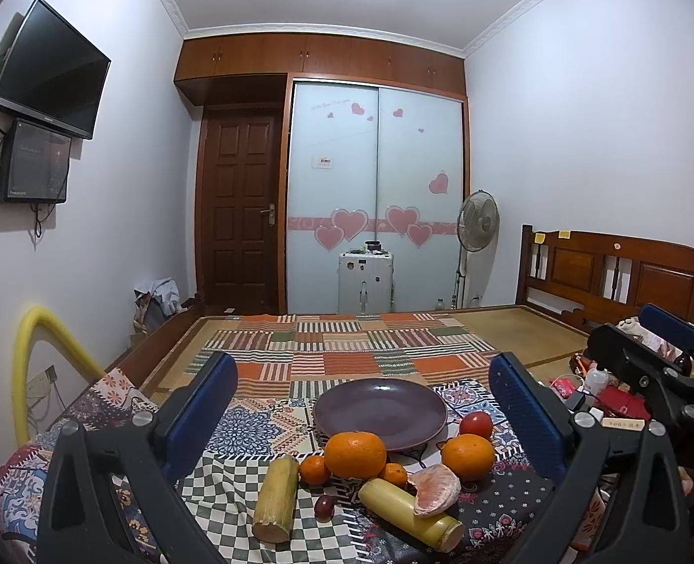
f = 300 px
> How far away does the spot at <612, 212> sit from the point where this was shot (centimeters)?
About 100.4 centimeters from the camera.
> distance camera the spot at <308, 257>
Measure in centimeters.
Close to 233.7 centimeters.
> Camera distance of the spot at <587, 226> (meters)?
It's about 1.184 meters away.
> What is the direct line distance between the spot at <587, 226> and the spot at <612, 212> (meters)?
0.187 meters or so.
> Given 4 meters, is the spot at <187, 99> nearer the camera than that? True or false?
true
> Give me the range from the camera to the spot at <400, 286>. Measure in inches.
96.4 inches.
